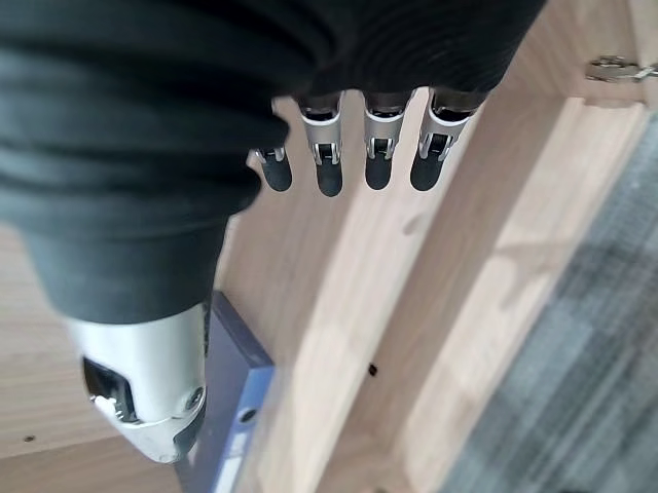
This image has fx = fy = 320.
### Which is closer to the camera if you compare point (312, 277) and point (633, 338)?
Point (312, 277)

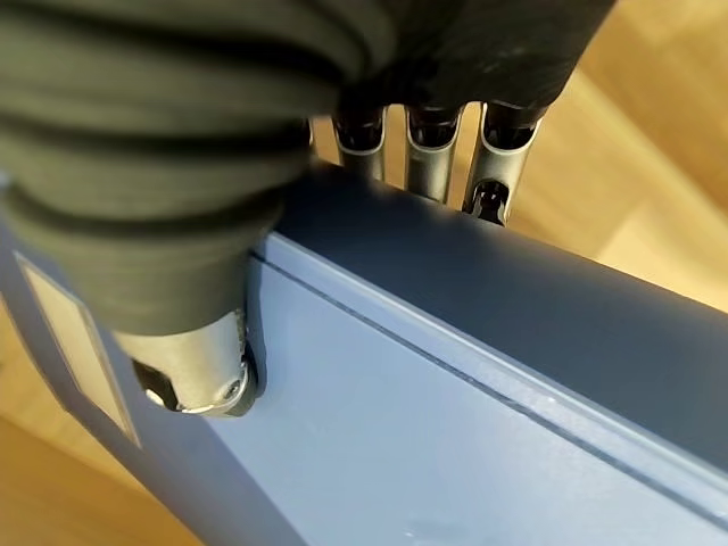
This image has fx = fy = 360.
### Which is closer to the camera if you compare point (460, 333) and point (243, 327)?
Point (460, 333)

